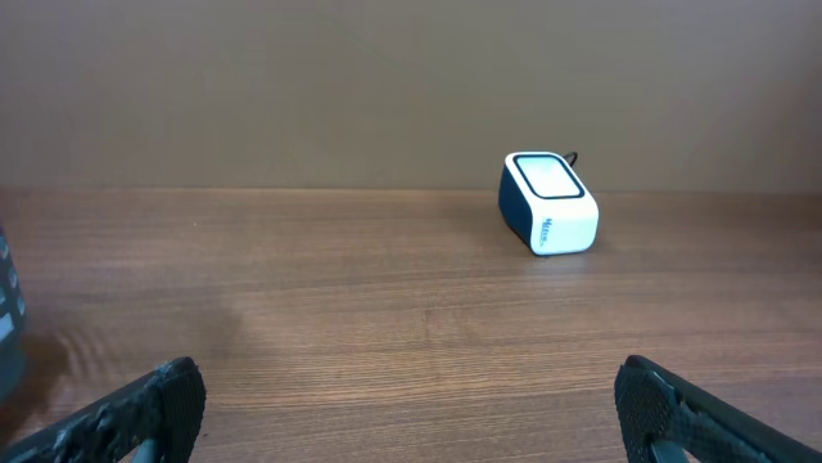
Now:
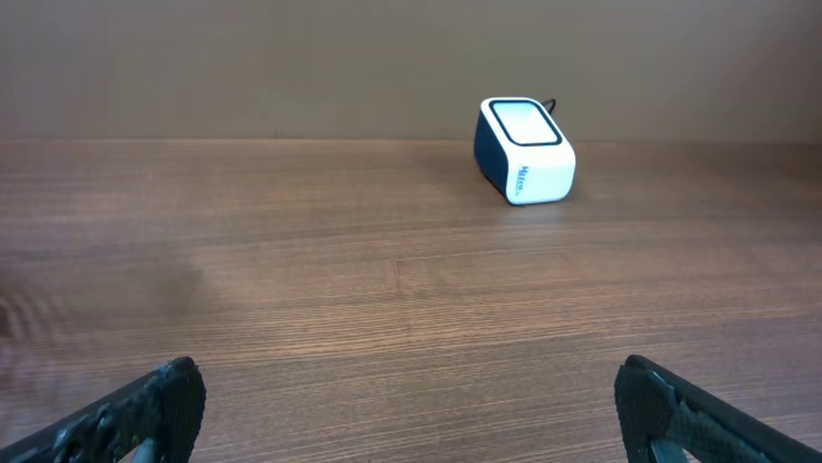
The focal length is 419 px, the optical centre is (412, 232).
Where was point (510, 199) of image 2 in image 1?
[535, 250]
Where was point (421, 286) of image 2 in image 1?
[450, 335]
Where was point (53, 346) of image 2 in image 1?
[107, 385]
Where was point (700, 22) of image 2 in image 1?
[717, 80]
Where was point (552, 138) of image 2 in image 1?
[575, 191]
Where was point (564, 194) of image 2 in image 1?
[588, 246]
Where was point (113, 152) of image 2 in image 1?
[162, 200]
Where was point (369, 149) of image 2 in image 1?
[397, 200]
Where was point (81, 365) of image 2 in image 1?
hidden
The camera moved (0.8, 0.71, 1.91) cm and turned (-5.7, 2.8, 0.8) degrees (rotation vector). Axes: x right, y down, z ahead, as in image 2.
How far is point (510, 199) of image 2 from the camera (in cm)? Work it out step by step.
Same point in image 1: (535, 250)
Lens distortion: small
Corrected for the turn = (535, 250) rotated by (5.7, -2.8, -0.8) degrees = (513, 207)
Shift in y = 207 - 199 = 8 px, too small to triangulate
Depth by eye: about 47.0 cm
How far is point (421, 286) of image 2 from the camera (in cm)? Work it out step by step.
Same point in image 1: (450, 335)
Lens distortion: small
Corrected for the turn = (450, 335) rotated by (5.7, -2.8, -0.8) degrees = (430, 291)
Shift in x = 430 - 421 = 9 px, too small to triangulate
Depth by eye: about 35.3 cm
